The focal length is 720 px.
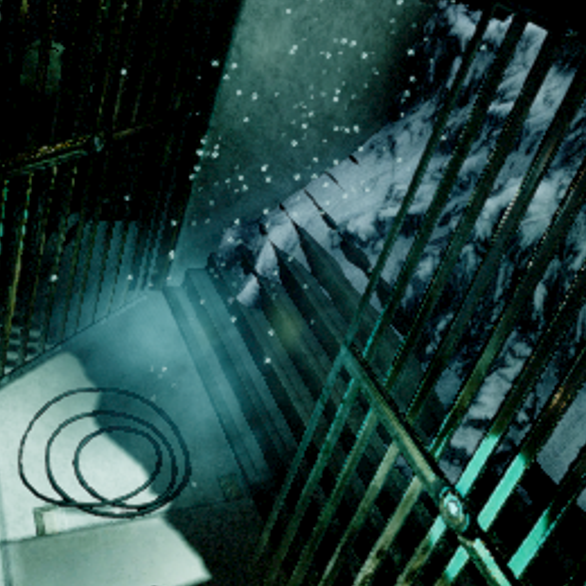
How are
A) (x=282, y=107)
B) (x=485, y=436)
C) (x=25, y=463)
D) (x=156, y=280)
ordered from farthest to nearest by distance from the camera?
(x=156, y=280)
(x=282, y=107)
(x=25, y=463)
(x=485, y=436)

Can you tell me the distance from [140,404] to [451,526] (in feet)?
8.11

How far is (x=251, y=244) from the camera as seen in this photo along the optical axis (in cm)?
529

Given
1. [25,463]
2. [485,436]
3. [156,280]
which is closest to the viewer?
[485,436]

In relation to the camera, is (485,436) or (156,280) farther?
(156,280)

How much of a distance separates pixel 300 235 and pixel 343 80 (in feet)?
3.70

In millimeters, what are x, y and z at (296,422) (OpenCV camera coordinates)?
(16, 728, 4327)

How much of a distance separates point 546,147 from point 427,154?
0.51 meters

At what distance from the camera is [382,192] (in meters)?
4.92

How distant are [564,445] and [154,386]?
240 cm

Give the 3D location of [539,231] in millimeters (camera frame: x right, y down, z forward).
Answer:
(1208, -322, 3548)

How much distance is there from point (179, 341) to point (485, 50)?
112 inches

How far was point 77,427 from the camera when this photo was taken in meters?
4.18

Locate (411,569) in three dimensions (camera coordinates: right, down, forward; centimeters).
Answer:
(41, 94, 264)

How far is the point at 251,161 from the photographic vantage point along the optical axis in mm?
5003

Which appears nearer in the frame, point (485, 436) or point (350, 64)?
point (485, 436)

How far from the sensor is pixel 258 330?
480 cm

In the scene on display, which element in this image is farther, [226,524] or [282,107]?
[282,107]

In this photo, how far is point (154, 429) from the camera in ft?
14.1

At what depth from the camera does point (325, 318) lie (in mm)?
4605

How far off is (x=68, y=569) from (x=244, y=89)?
293 centimetres

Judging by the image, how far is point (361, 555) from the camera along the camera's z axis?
380cm

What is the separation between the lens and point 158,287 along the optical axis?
5379mm
